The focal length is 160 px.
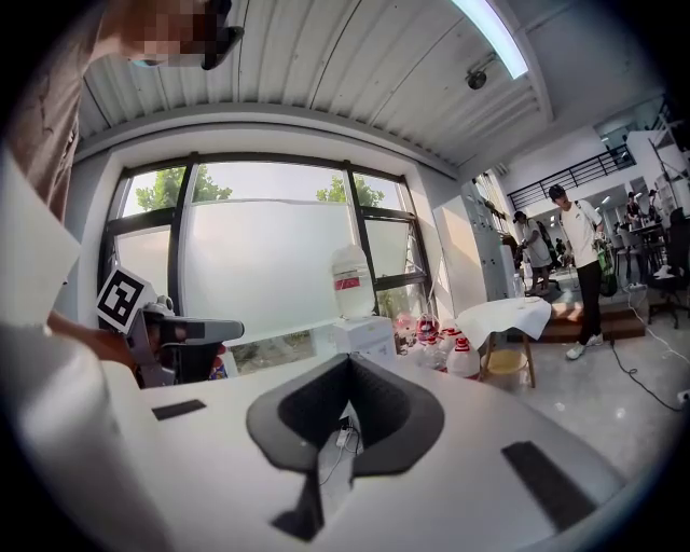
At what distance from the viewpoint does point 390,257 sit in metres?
1.80

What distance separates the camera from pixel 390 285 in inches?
65.30

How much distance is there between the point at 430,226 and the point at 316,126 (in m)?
1.62

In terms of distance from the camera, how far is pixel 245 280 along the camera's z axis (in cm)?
118.3

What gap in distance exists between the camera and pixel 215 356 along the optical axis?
173 millimetres

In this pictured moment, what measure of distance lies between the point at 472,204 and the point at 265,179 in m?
2.16

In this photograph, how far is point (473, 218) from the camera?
4.512 feet

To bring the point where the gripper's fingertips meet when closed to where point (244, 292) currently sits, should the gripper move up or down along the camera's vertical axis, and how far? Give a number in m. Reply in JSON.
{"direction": "down", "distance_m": 0.087}

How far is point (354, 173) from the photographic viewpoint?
1735 mm

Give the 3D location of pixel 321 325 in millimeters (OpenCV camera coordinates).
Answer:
(-242, 445, 1410)

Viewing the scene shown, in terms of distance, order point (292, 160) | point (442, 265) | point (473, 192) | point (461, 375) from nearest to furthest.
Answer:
point (461, 375) → point (292, 160) → point (442, 265) → point (473, 192)

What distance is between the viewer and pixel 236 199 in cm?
121.7

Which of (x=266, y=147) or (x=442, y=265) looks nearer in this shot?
(x=266, y=147)

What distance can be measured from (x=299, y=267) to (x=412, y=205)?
5.232ft

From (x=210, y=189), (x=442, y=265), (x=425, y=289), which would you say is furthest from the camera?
(x=425, y=289)

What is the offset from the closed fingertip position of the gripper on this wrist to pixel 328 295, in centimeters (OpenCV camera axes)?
(-17.7, 13.2, 133.2)

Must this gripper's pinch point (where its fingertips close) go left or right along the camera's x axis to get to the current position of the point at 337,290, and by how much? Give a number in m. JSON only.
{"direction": "left", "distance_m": 0.057}

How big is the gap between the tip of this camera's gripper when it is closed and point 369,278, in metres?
0.90

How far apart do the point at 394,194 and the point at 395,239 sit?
673 mm

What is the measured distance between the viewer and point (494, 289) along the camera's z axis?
1.37 metres

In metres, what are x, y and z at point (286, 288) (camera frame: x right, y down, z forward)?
(-0.522, 0.110, 1.306)

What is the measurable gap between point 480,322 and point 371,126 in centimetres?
210.2

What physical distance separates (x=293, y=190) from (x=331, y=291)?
3.432 ft

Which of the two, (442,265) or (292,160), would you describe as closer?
(292,160)

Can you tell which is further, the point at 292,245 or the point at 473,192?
the point at 473,192

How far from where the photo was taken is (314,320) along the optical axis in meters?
1.37

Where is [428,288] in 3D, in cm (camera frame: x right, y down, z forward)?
(98.3, 16.4, 190.5)
